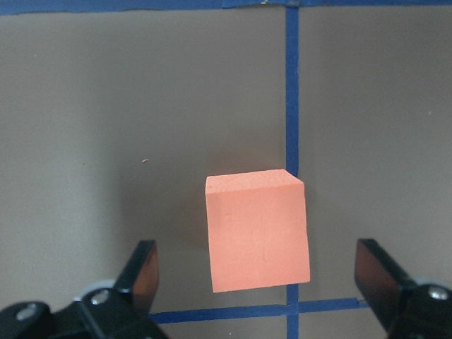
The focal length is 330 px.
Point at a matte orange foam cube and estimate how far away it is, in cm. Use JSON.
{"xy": [256, 208], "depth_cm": 19.5}
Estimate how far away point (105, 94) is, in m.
0.24
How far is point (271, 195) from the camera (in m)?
0.20
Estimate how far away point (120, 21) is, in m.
0.23
